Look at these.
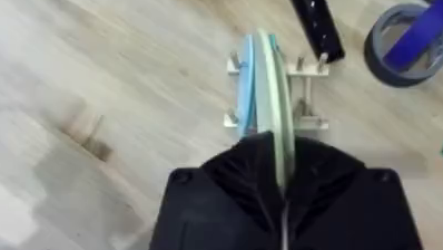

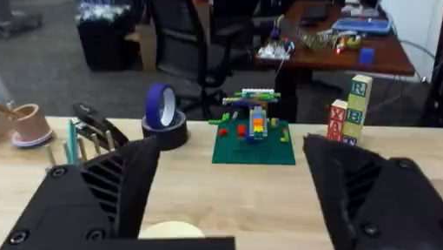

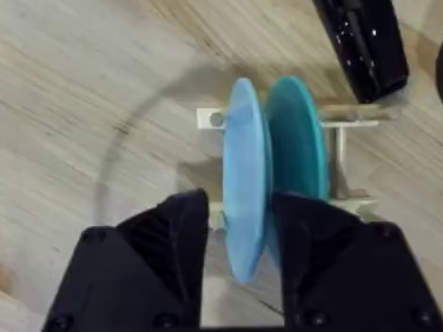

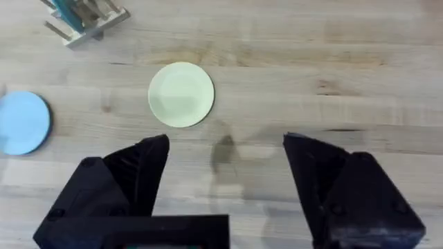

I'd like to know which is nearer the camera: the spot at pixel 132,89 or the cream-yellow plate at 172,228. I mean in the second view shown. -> The cream-yellow plate at 172,228
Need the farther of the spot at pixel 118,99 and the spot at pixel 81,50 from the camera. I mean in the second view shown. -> The spot at pixel 81,50
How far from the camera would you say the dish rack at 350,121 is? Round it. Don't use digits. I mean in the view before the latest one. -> Twenty-nine centimetres
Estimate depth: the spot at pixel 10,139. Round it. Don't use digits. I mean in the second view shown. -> Seventy-one centimetres
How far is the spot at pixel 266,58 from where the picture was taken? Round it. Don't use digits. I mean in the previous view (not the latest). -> Thirty centimetres
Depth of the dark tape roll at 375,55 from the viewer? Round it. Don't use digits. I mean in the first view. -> Forty-five centimetres
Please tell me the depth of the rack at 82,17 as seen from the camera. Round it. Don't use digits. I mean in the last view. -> Forty-two centimetres
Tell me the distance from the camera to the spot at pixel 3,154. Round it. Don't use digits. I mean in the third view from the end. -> Sixty-six centimetres
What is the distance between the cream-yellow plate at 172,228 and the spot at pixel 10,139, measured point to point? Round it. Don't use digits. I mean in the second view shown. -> Forty-seven centimetres
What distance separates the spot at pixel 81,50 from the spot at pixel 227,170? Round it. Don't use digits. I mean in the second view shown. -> Four hundred six centimetres
